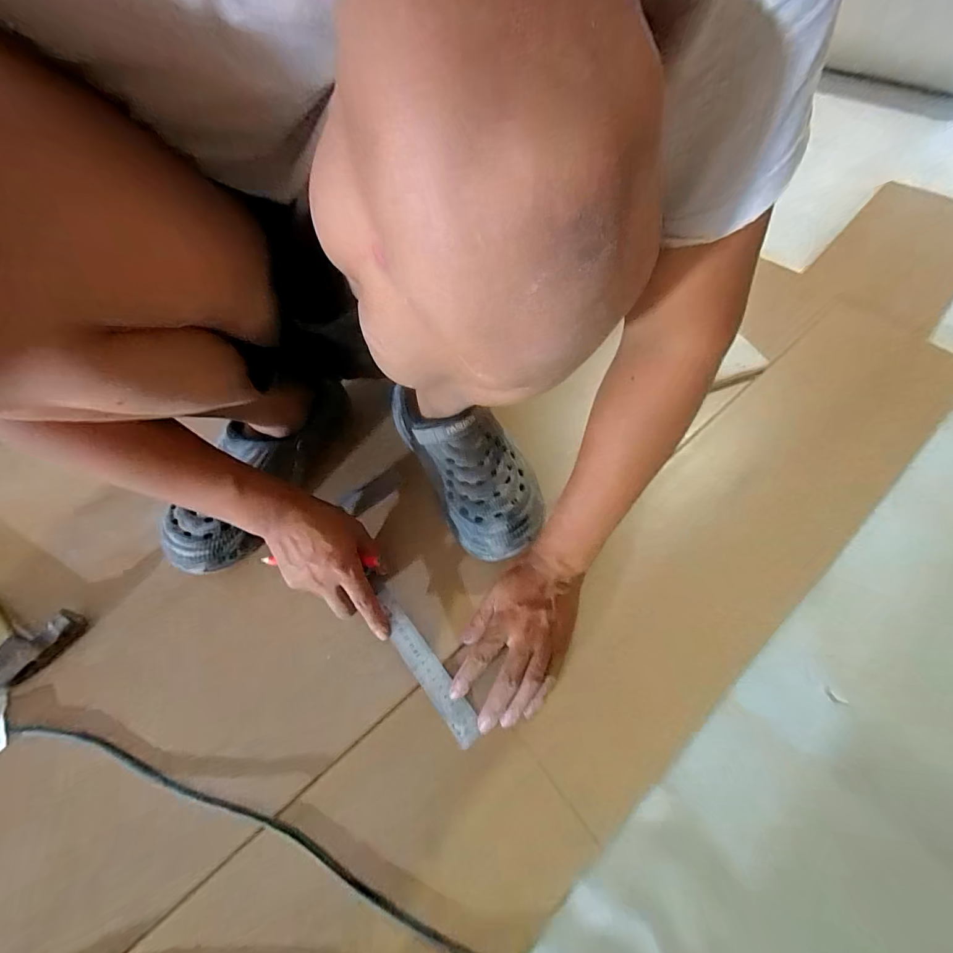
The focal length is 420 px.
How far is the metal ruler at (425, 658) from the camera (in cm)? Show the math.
Edges: (376, 586), (477, 737)
True size ≈ 19.0 cm
Size in the image = √((477 - 376)² + (737 - 586)²) = 182 px
Distance from the camera = focal length × true size / size in the image = 420 × 19.0 / 182 = 43.8 cm
